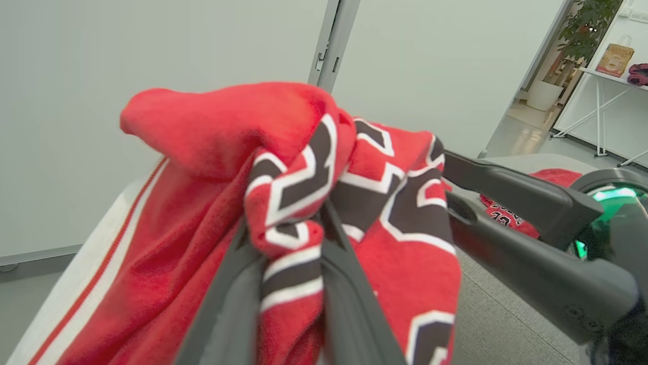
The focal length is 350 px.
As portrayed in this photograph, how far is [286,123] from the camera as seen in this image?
80 mm

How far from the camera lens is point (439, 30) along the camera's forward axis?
94.5 centimetres

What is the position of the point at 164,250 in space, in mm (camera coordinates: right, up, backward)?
(-44, -19, -91)

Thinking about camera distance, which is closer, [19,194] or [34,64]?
[34,64]

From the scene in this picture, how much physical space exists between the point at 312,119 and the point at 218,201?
3.1 cm

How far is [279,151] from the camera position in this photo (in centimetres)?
7.6

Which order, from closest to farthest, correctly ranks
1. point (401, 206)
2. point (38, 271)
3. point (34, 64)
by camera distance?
point (401, 206) → point (34, 64) → point (38, 271)

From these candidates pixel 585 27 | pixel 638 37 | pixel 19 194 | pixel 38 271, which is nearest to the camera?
pixel 19 194

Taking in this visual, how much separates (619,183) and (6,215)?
2.436 ft

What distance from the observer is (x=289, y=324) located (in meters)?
0.066

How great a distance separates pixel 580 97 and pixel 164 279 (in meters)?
4.563

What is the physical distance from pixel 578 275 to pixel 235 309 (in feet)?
0.359

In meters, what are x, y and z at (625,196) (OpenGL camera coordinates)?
(0.137, -0.007, -0.168)

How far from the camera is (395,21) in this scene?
83.3 centimetres

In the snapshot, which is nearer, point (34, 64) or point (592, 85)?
point (34, 64)

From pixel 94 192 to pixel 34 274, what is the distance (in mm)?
229

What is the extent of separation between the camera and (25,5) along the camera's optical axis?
0.390 metres

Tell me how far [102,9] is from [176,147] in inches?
20.29

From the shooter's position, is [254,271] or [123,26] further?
[123,26]

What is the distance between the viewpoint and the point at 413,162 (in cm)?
10.5

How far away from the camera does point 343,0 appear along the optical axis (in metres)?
0.719

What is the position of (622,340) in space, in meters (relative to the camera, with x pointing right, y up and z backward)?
(0.094, -0.050, -0.116)

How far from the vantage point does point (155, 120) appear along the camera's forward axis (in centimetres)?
9.6
